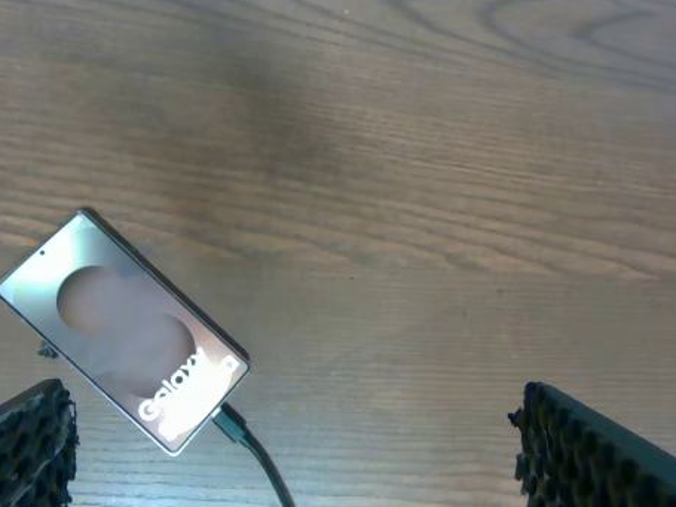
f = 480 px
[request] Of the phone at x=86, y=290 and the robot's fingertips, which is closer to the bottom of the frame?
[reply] the robot's fingertips
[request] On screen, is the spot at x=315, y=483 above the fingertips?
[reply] no
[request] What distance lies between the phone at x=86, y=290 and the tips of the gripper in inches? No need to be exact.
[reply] ~11 inches
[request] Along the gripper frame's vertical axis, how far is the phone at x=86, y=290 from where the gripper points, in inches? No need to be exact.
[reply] 4 inches down
